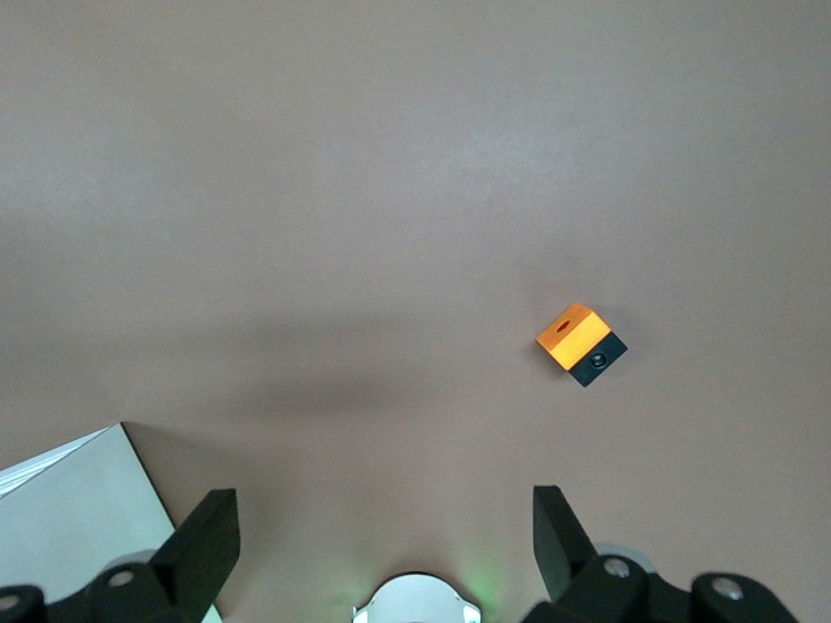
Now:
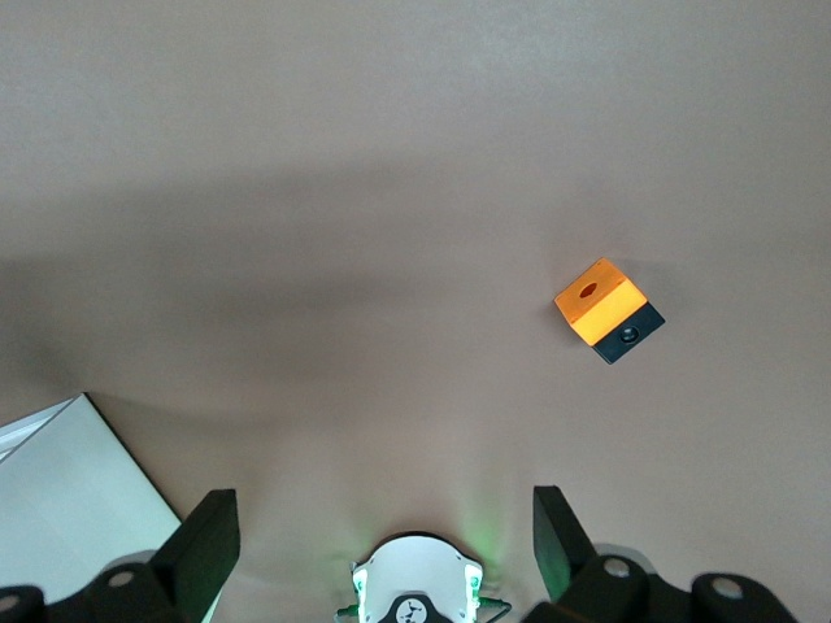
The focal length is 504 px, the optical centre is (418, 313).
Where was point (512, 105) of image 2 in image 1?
[496, 181]
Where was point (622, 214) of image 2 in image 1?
[588, 266]
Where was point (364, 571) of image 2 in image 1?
[364, 614]
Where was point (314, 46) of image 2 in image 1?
[346, 136]
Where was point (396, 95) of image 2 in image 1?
[407, 172]
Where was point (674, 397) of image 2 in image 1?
[648, 431]
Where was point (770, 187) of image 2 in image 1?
[704, 245]
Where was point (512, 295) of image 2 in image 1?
[500, 334]
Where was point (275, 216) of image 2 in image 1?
[306, 265]
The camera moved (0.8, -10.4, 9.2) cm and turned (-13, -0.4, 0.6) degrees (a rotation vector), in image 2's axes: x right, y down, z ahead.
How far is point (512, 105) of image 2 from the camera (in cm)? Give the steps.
Match in image 1: (496, 181)
Lens distortion: small
Without the rotation = (496, 181) rotated by (13, 0.4, -0.6) degrees = (505, 47)
Parallax in y = 47 - 105 = -58 px
Pixels from centre = 47 - 313 = -266 px
Depth = (focal length * move down - pixels from centre * move ahead) / parallax = (504 * (-10.4) - (-266) * 9.2) / (-58) = (-5241.6 - (-2447.2)) / (-58) = -2794.4 / (-58) = 48.2 cm
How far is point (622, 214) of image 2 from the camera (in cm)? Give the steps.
Match in image 1: (588, 266)
Lens distortion: small
Without the rotation = (588, 266) rotated by (13, 0.4, -0.6) degrees = (599, 144)
Parallax in y = 144 - 214 = -70 px
Pixels from centre = 144 - 313 = -169 px
Depth = (focal length * move down - pixels from centre * move ahead) / parallax = (504 * (-10.4) - (-169) * 9.2) / (-70) = (-5241.6 - (-1554.8)) / (-70) = -3686.8 / (-70) = 52.7 cm
